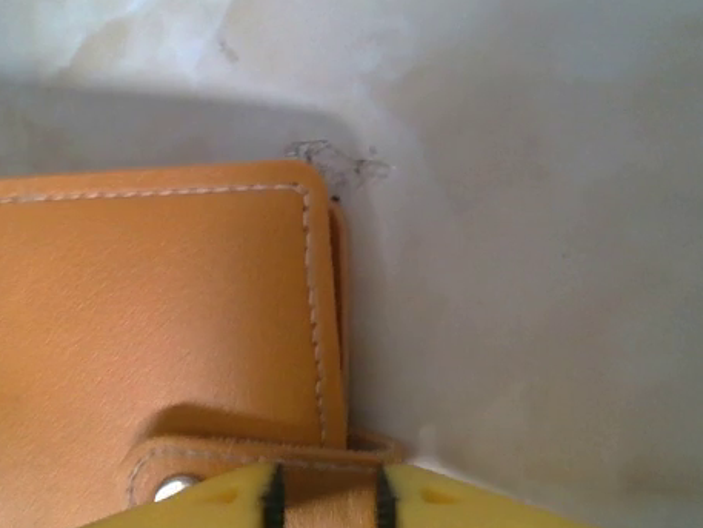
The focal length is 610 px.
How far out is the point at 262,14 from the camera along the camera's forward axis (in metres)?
0.088

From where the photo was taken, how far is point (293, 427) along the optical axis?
0.093 m

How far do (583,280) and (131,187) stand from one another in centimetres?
6.6

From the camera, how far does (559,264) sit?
81mm

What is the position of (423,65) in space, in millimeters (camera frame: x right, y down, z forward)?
(9, -26, 80)

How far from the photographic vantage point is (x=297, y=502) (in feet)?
0.311

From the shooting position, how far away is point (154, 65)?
0.324 feet

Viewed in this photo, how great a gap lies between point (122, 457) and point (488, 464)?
0.206ft

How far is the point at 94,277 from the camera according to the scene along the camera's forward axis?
0.316ft

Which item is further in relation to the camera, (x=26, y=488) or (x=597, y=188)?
(x=26, y=488)

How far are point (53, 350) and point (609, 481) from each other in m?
0.092

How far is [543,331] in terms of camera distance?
3.35 inches

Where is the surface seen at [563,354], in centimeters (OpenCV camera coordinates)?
(2.9, 1.3, 8.5)

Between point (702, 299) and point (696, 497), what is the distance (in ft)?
0.096

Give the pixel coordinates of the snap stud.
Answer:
(169, 487)

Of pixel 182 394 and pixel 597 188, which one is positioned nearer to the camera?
pixel 597 188

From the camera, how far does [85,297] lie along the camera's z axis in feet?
0.321

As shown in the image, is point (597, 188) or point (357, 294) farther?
point (357, 294)

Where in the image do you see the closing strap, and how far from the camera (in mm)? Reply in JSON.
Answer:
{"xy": [328, 507], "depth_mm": 94}
